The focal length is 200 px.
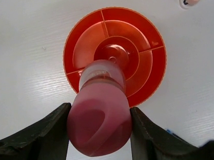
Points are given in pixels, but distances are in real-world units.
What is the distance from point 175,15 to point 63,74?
0.787 feet

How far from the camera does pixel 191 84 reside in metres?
0.392

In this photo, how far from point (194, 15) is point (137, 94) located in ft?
0.645

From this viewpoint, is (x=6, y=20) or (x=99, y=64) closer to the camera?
(x=99, y=64)

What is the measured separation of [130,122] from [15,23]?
0.335 metres

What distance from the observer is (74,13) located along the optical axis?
37.7 cm

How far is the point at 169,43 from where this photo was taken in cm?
38.5

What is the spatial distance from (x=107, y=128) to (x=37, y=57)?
299 mm

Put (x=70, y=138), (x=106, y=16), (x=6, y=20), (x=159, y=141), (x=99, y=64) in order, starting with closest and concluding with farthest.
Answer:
(x=159, y=141)
(x=70, y=138)
(x=99, y=64)
(x=106, y=16)
(x=6, y=20)

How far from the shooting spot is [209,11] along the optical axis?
0.382 metres

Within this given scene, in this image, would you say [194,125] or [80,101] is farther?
[194,125]

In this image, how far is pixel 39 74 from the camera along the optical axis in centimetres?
38.4

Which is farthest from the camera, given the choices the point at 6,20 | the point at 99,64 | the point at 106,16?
the point at 6,20

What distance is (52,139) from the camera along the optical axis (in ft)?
0.319

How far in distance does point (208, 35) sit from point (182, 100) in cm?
13.4

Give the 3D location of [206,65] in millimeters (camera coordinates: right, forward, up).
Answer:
(193, 390, 28)

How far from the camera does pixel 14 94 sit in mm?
386

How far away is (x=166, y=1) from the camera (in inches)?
14.94

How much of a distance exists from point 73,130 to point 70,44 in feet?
0.633

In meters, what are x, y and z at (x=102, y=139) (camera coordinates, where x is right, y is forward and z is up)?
(-0.003, 0.124, -0.037)

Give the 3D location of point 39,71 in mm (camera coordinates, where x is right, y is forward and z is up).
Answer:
(-127, 383, 15)

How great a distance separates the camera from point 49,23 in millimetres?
377

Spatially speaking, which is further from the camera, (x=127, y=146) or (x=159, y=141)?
(x=127, y=146)
